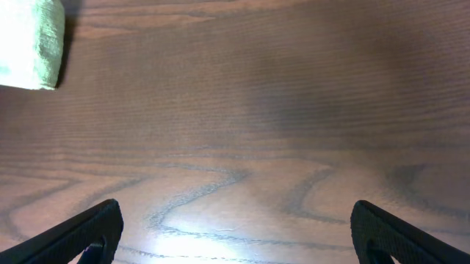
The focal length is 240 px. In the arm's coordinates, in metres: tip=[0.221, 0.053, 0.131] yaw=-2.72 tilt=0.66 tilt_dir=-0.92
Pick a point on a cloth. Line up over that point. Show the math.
Cloth: pixel (31, 17)
Spot straight below the gripper: (257, 197)
Gap right in the picture ≈ -0.250 m
Gap up in the picture ≈ 0.194 m
Picture right, in the arm's axes = (cos(yaw), sin(yaw)) = (cos(-2.72), sin(-2.72)) = (-0.912, -0.409)
Picture up, in the arm's axes = (-sin(yaw), cos(yaw)) = (0.409, -0.912)
Move = gap right × picture right + gap up × picture up = -0.250 × (-0.912, -0.409) + 0.194 × (0.409, -0.912) = (0.307, -0.075) m
Target = tip + move = (0.221, 0.053) + (0.307, -0.075) = (0.528, -0.022) m
Distance to move = √(0.307² + (-0.075)²) = 0.316 m
Already lined up (within 0.02 m)? 0.316 ≥ 0.02, so no
